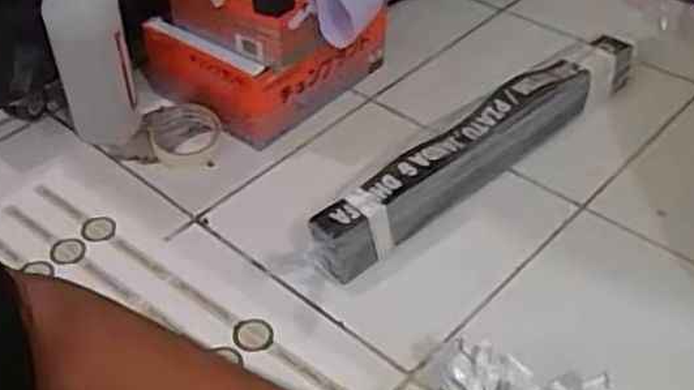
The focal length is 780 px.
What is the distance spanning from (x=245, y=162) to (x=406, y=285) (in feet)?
0.84

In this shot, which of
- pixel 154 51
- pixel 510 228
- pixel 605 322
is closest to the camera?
pixel 605 322

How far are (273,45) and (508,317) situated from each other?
15.53 inches

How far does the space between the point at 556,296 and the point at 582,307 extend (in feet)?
0.08

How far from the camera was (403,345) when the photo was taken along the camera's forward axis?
74.4 cm

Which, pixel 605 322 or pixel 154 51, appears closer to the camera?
pixel 605 322

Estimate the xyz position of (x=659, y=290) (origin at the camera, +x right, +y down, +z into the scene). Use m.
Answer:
(0.301, 0.092, 0.800)

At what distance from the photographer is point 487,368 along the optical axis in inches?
26.20

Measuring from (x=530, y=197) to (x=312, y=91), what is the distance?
28.6 centimetres

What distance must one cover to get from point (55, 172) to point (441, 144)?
0.46 meters

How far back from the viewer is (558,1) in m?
1.18

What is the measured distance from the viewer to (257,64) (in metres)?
0.91

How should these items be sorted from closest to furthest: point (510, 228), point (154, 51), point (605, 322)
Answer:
point (605, 322) → point (510, 228) → point (154, 51)

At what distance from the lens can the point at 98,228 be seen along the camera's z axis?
2.798ft

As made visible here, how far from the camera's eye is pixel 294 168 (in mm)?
906

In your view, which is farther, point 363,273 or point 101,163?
point 101,163

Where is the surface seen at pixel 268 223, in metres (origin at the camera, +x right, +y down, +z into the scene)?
(-0.085, 0.031, 0.838)

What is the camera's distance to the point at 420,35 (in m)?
1.12

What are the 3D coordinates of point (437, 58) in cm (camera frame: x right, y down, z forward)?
(12.2, -18.8, 109.8)

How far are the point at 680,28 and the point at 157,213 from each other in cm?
75.8

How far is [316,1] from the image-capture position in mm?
853

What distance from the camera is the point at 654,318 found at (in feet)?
2.52
